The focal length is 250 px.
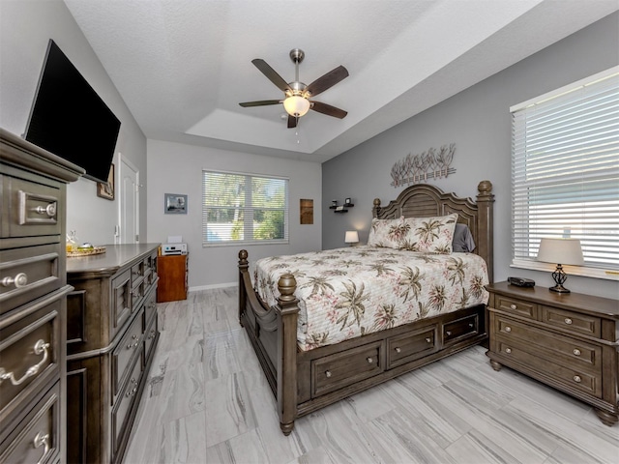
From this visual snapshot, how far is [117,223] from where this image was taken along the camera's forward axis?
116 inches

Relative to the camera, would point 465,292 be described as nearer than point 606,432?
No

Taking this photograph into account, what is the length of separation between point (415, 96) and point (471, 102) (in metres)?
0.63

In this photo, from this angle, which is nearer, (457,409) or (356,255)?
(457,409)

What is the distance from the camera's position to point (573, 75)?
214 centimetres

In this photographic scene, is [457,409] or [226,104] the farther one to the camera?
[226,104]

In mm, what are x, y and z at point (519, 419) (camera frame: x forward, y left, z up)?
(1621, -1357, -1207)

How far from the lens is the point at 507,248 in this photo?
262 centimetres

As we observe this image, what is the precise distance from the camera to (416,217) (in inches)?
140

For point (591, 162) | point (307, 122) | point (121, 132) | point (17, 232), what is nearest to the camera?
point (17, 232)

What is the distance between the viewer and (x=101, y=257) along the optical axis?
1.47 metres

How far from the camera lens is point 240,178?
514cm

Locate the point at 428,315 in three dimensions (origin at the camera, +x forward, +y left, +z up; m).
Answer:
(2.10, -1.00, -0.70)

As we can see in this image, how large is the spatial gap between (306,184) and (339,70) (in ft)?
11.8

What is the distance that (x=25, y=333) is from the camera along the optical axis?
637mm

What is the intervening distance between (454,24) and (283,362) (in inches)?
122

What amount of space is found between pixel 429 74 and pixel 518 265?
2121 millimetres

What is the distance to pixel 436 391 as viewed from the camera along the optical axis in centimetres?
187

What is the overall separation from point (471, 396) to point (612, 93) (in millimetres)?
2533

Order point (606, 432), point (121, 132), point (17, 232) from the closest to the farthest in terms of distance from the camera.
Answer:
point (17, 232)
point (606, 432)
point (121, 132)

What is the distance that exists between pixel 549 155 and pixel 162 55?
12.0 feet

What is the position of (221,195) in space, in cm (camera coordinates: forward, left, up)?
(499, 176, 72)

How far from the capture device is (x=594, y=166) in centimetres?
203
